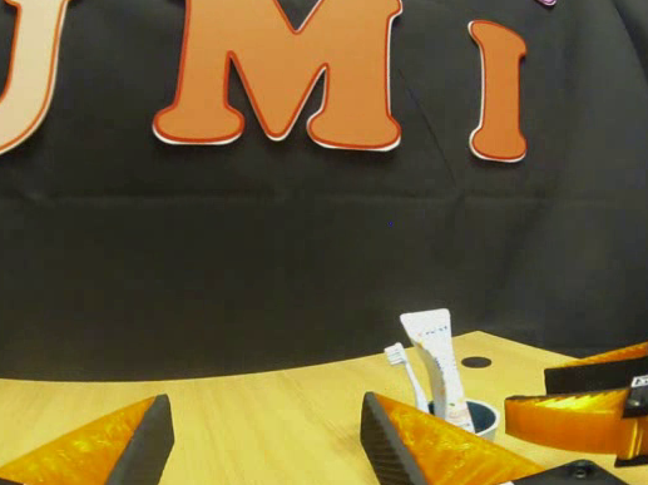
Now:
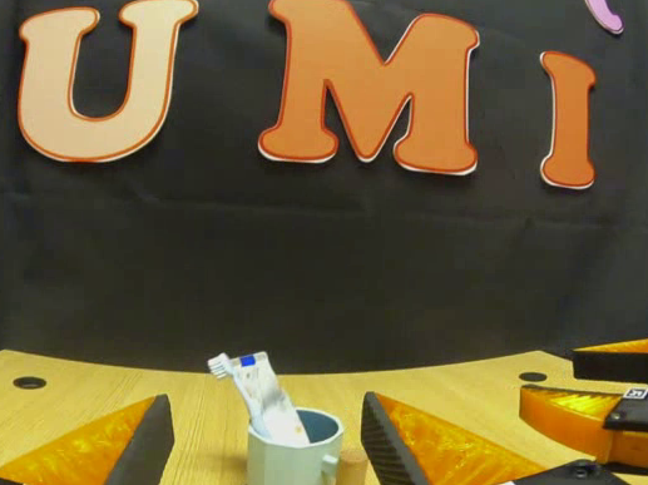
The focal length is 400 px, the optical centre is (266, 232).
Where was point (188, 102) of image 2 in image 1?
[78, 86]
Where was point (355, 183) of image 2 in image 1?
[266, 166]
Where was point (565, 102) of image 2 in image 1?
[495, 72]
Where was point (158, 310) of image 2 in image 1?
[61, 319]
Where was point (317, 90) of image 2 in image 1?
[220, 64]
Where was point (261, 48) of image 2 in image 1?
[159, 22]
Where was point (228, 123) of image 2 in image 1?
[124, 108]
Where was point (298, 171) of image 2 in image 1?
[201, 155]
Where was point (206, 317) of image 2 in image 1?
[114, 323]
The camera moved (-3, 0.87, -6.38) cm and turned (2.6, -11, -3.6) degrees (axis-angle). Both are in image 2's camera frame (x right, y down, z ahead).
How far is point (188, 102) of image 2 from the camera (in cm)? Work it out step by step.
Same point in image 1: (78, 86)
Lens distortion: too large to triangulate
Depth by eye ≈ 58.4 cm
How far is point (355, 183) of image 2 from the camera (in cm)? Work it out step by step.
Same point in image 1: (266, 166)
Lens distortion: too large to triangulate
Depth by eye ≈ 63.5 cm
